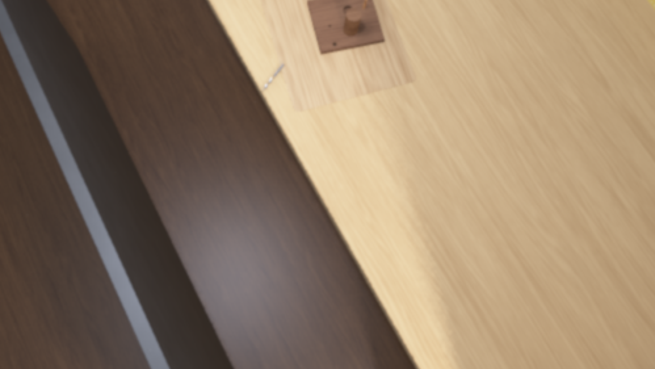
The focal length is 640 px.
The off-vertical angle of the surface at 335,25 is 89 degrees.
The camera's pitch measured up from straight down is 15 degrees.
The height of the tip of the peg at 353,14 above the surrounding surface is 2 inches.
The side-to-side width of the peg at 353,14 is 1 inch.
